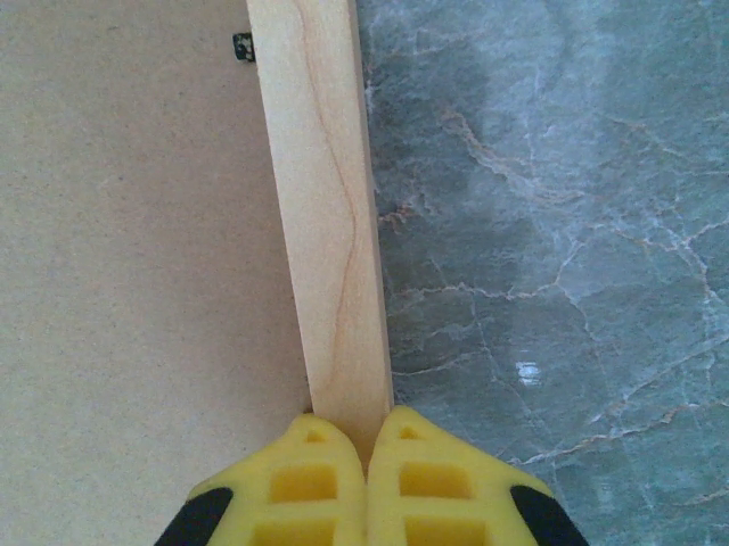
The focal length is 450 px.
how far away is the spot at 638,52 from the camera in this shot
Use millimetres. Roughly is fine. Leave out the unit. 77
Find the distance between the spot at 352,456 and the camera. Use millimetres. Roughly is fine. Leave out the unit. 72
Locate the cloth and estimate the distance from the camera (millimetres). Not found
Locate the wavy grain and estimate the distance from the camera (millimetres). 329,229, 79 millimeters
